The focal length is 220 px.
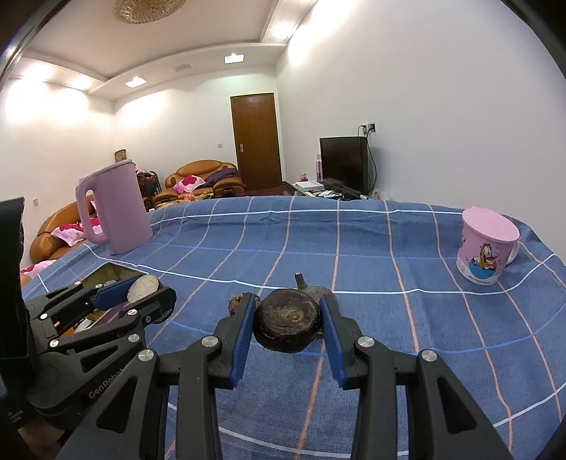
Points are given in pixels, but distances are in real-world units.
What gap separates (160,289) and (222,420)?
0.11 meters

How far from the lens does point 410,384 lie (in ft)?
0.20

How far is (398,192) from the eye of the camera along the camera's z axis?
1.32 meters

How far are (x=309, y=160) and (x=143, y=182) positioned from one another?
9.720 ft

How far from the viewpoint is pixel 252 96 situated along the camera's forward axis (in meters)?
3.65

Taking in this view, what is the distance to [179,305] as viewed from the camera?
252mm

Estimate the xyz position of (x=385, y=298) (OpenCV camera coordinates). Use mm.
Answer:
(116, 64, 229)

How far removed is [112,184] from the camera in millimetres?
368

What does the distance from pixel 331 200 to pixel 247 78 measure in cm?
456.5

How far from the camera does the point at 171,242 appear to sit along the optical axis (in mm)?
436

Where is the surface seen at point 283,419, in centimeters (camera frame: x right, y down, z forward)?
(-0.2, 13.0, 12.3)

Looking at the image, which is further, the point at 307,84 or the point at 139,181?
the point at 139,181

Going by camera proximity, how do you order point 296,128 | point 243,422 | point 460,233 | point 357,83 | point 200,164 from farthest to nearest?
point 200,164 > point 296,128 > point 357,83 > point 460,233 > point 243,422

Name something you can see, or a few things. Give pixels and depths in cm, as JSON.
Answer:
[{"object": "dark fruit", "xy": [287, 324], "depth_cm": 10.5}]

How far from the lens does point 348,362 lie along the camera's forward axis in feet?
0.23

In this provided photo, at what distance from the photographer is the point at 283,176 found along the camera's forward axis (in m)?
4.52

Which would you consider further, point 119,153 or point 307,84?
point 119,153

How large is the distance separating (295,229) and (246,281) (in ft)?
0.46
